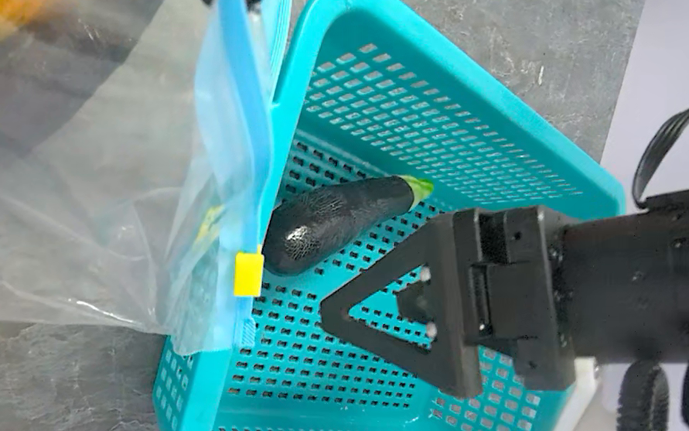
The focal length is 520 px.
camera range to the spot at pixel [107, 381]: 0.278 m
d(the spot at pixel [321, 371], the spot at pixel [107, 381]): 0.174 m
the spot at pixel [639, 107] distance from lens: 0.720 m
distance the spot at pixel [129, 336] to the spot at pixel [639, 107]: 0.661 m
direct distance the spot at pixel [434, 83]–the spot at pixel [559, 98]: 0.337 m
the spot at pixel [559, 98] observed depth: 0.586 m
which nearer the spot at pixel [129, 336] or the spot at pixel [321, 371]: the spot at pixel [129, 336]
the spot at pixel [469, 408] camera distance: 0.478 m
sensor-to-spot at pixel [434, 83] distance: 0.292 m
